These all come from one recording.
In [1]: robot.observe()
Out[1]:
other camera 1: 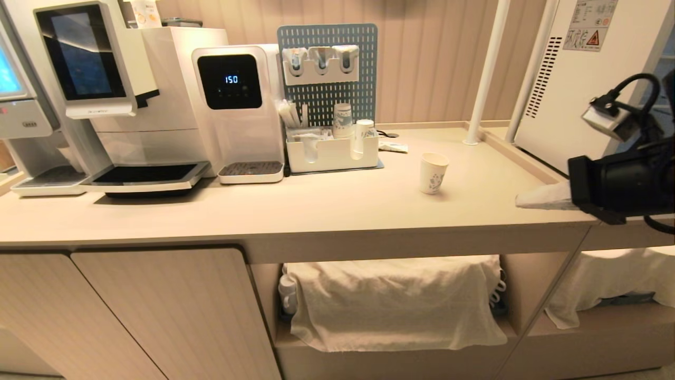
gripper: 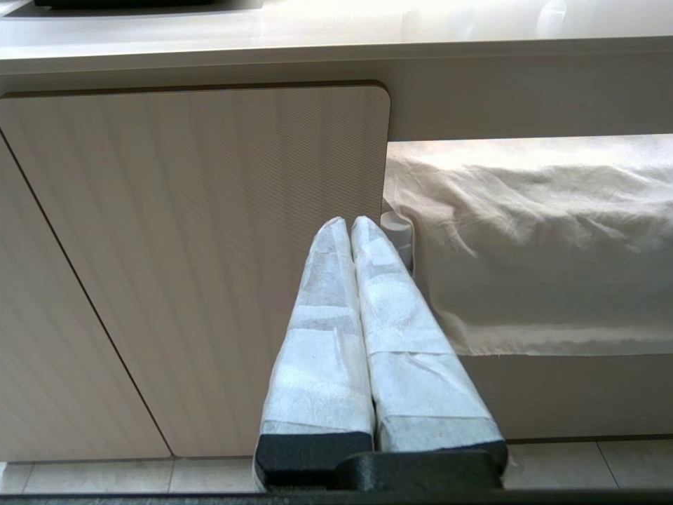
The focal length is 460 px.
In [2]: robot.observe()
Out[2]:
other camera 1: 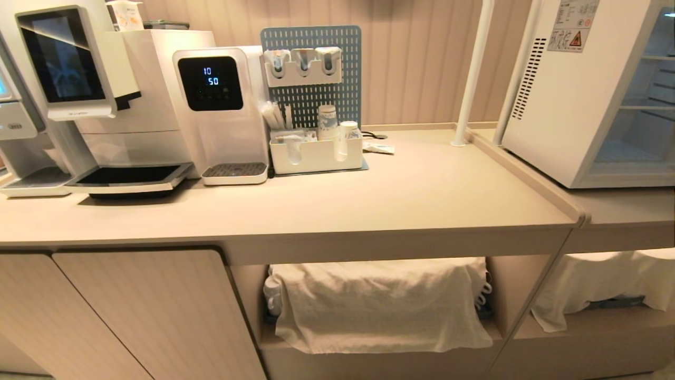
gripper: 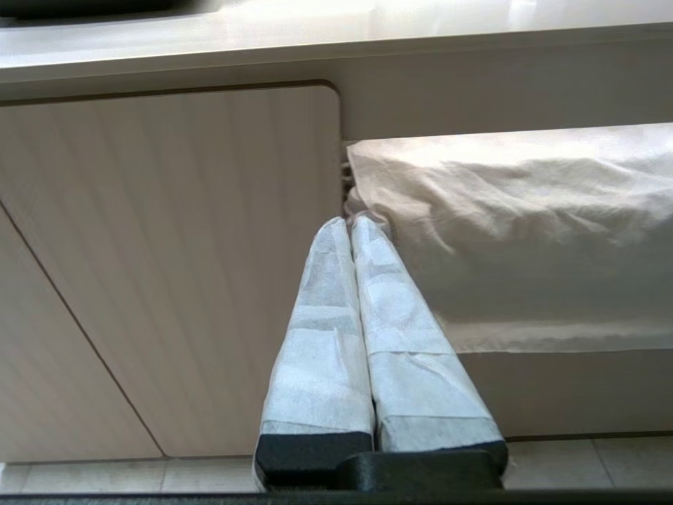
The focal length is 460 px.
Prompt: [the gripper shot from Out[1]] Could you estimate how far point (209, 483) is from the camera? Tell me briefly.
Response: It's about 1.002 m away.

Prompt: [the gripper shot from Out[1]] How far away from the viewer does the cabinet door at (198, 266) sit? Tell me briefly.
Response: Roughly 0.618 m.

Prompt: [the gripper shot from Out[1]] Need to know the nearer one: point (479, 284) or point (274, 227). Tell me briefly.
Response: Point (274, 227), I think.

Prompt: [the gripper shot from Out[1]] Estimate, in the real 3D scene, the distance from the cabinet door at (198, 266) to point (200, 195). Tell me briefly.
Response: Roughly 0.121 m in a straight line.

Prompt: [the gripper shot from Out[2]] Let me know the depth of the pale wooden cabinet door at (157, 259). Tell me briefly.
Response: Maybe 0.605 m.

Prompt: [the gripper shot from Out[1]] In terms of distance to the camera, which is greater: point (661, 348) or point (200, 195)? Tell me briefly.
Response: Point (661, 348).

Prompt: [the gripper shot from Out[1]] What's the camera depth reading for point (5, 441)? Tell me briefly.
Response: Roughly 0.951 m from the viewpoint.

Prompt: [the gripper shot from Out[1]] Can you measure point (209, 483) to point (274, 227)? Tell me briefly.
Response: ~0.725 m

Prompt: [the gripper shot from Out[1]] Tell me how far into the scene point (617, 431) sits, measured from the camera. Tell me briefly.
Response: I'd estimate 1.062 m.

